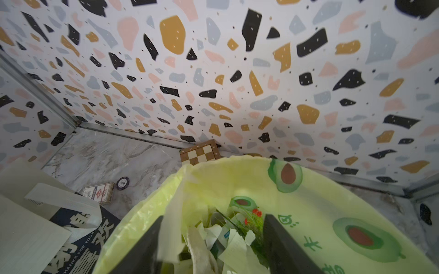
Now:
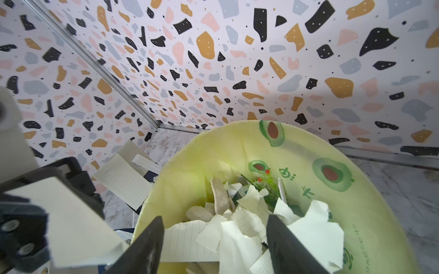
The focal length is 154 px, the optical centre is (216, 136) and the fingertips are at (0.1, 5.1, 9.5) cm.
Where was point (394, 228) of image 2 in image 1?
out of view
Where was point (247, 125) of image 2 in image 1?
[252, 163]
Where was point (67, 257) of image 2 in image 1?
out of view
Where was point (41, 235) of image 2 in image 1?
out of view
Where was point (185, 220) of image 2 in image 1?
out of view
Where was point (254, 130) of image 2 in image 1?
[258, 169]
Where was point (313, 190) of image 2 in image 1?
[322, 245]
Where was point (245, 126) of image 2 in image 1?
[249, 165]
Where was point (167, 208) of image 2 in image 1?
out of view
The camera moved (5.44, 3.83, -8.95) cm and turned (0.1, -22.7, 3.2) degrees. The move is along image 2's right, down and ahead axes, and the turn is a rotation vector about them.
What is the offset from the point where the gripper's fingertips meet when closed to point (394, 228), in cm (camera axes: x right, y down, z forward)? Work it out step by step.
Match in image 1: out of view, so can't triangulate
Depth ~ 11.9 cm
Right of the camera ~ 13.9 cm
Down from the camera ~ 6.7 cm
From the fingertips = (right, down, depth) - fingertips = (13.9, 6.7, 11.9) - (0.1, 5.1, 9.5) = (13.8, 1.6, 2.4) cm
Is that point where the fingertips would close? no
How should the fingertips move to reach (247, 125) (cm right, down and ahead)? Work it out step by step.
Match in image 1: (252, 163)
Lens distortion: small
Corrected for the turn = (252, 163) rotated by (-0.1, 22.7, -3.2) degrees = (329, 164)
Parallax in x = 329 - 247 = 82 px
Pixels from centre = 329 - 216 = 113 px
Depth = (focal length * move right - pixels from centre * move ahead) / parallax = (154 * 5.44 - 113 * (-8.95)) / 82 = (837.76 - (-1011.35)) / 82 = 1849.11 / 82 = 22.6 cm
Right of the camera = (x - centre x) * depth / focal length = (247 - 216) * 22.6 / 154 = 4.5 cm
Down from the camera = (y - centre y) * depth / focal length = (125 - 136) * 22.6 / 154 = -1.6 cm
From the fingertips = (right, down, depth) - fingertips = (4.5, -1.6, 22.6) - (0.1, 5.1, 9.5) = (4.4, -6.7, 13.1) cm
Is that point where the fingertips would close? no
